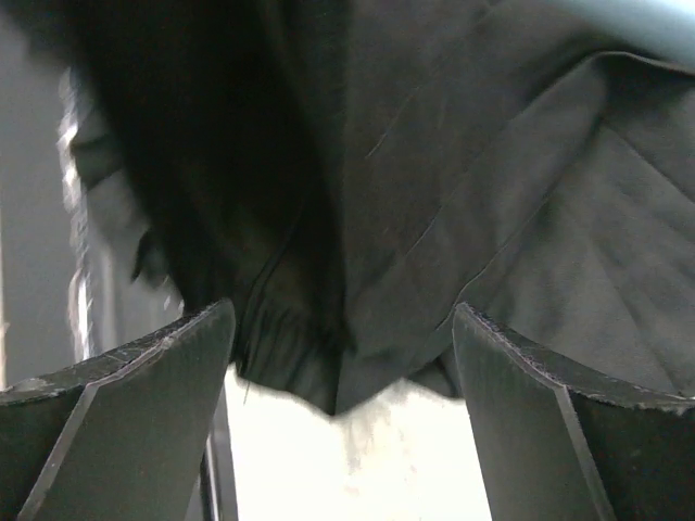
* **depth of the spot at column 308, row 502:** 25 centimeters
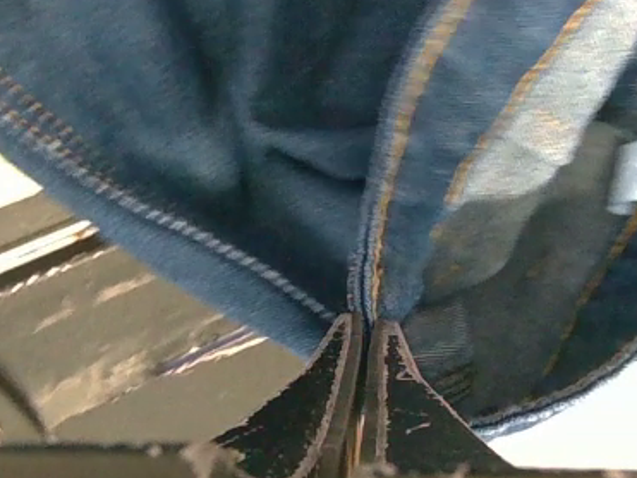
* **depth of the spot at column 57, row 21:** 19 centimeters
